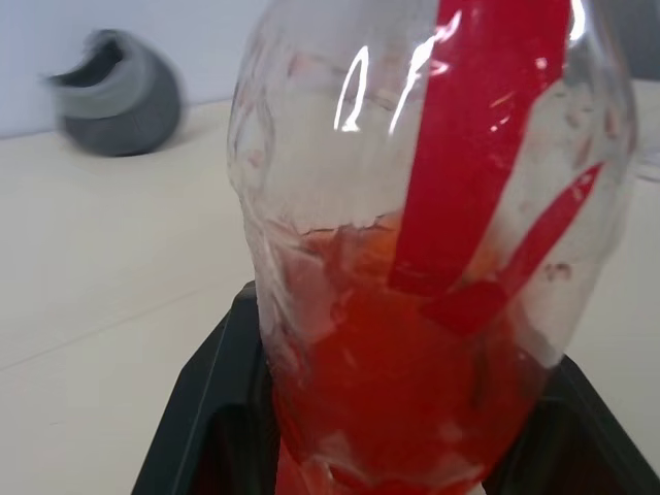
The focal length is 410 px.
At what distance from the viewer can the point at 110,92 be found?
1.067 ft

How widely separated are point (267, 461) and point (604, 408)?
54mm

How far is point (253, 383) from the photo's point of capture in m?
0.061

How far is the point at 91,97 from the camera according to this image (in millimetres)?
325

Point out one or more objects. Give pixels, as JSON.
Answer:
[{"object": "drink", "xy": [401, 402]}]

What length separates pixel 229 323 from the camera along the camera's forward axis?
71mm

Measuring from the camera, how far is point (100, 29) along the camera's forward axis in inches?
16.01

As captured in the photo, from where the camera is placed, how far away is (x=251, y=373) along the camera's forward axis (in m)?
0.062

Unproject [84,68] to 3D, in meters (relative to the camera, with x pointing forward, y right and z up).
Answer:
(0.375, -0.233, 0.171)

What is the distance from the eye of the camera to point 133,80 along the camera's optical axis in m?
0.329

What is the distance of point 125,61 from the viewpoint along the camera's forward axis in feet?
1.173

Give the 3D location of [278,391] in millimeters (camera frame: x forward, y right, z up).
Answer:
(66, -9, -23)
